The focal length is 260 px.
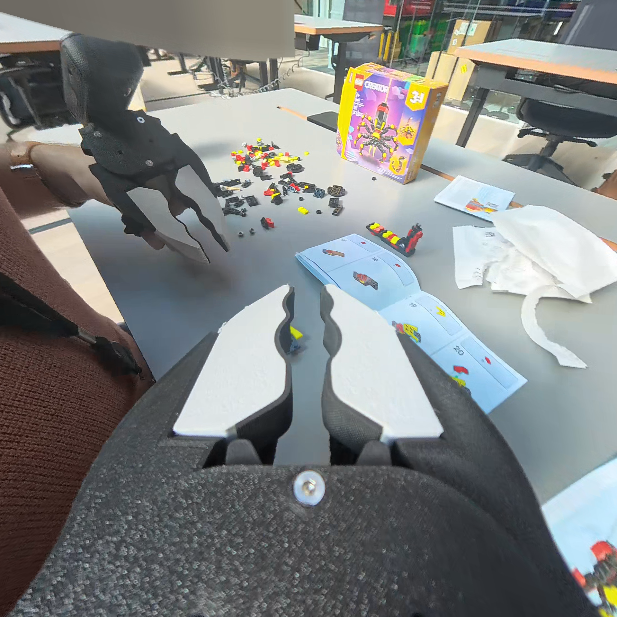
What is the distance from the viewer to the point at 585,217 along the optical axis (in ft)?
1.400

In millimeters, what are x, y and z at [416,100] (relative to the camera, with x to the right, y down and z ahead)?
(165, -318, 396)

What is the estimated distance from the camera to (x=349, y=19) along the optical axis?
9.571 ft

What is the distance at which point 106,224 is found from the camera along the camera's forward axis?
14.96 inches

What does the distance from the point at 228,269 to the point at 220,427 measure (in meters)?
0.288

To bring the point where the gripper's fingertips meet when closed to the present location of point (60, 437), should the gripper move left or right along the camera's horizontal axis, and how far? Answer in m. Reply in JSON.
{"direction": "left", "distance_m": 0.158}

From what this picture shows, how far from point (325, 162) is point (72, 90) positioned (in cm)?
41.9

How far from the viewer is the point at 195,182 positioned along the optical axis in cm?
26.8

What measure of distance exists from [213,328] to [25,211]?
0.794 feet

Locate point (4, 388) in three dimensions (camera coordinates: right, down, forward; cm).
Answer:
(-17.0, 4.5, 14.5)

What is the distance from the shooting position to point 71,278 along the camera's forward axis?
1305mm

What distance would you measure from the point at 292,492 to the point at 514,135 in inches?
153.06

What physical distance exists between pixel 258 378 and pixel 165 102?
433.6 cm

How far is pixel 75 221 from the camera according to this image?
381 mm

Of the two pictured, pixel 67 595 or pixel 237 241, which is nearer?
pixel 67 595

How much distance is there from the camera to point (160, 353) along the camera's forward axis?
253 mm

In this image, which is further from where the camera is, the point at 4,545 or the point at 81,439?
the point at 81,439

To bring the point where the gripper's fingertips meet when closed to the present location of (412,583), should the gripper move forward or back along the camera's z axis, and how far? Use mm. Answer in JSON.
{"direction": "back", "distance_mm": 104}

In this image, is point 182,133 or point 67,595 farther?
point 182,133

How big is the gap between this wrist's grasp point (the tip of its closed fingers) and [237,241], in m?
0.258

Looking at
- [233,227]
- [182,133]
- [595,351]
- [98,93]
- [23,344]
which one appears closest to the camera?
[23,344]

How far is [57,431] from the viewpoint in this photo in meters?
0.165

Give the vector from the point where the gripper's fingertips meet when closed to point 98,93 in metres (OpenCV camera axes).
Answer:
(-0.154, -0.147, 0.047)

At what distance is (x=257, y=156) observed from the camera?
530 millimetres

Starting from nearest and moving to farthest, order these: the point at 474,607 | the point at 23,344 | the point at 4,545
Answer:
the point at 474,607 → the point at 4,545 → the point at 23,344

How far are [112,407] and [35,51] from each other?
6.811 ft

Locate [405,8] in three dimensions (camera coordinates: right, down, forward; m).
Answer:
(1.259, -3.895, 3.365)
